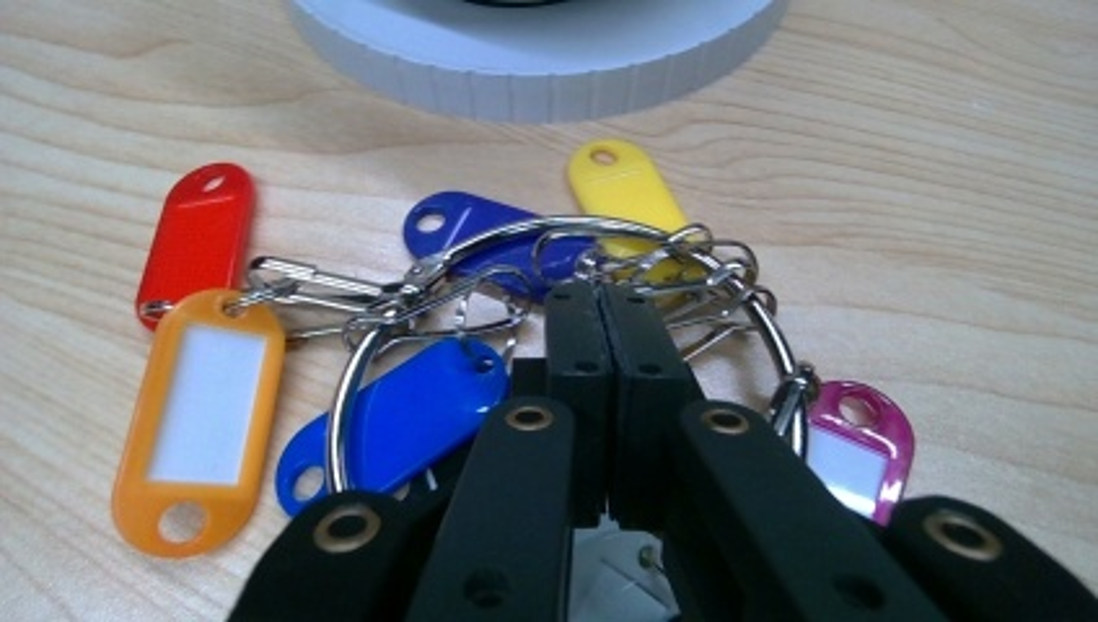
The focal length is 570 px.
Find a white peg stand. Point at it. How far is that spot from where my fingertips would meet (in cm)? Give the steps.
Where the fingertips would meet: pixel (592, 343), depth ≈ 11.2 cm
White peg stand: pixel (578, 58), depth ≈ 14.0 cm
Forward = object depth − fingertip depth = 14.0 − 11.2 = 2.8 cm
Right of the fingertips ≈ -0.1 cm
Down from the fingertips ≈ -6.9 cm
Distance = √(forward² + right² + down²) = √(2.8² + (-0.1)² + (-6.9)²) = 7.4 cm
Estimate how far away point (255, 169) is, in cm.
14.2
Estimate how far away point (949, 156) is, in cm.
14.4
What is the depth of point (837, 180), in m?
0.14
